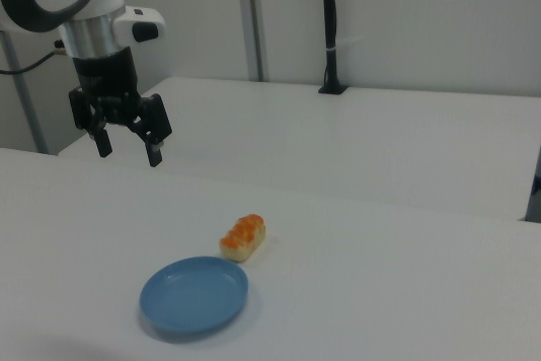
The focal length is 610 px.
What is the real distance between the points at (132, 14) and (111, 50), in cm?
5.1
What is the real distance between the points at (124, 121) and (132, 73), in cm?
6.5
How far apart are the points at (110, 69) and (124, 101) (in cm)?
5.2
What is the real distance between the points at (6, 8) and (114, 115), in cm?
21.6
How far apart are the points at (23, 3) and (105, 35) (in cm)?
12.5
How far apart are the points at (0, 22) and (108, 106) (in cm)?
19.7
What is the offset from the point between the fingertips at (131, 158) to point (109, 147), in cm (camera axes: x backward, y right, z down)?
-2.0, -3.5, -1.8
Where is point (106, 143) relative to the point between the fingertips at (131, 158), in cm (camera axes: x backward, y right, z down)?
-1.3, -3.8, -2.4
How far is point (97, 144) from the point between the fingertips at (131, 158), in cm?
5.3
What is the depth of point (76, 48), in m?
0.76
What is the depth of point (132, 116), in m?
0.83
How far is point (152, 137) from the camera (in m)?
0.83
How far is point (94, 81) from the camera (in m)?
0.78
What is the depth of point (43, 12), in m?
0.65
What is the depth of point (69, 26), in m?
0.74
